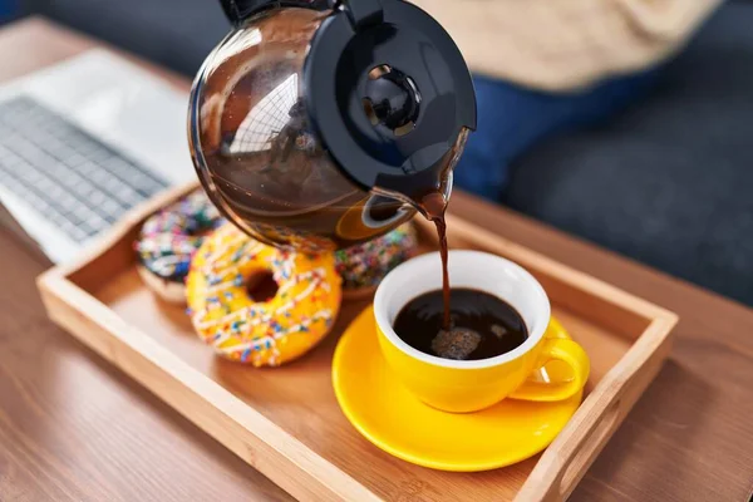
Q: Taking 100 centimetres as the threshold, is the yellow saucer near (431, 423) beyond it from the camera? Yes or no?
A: no
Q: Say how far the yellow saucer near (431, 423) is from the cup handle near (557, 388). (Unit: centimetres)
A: 6.9 centimetres
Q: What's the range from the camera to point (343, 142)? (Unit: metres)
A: 0.530 metres
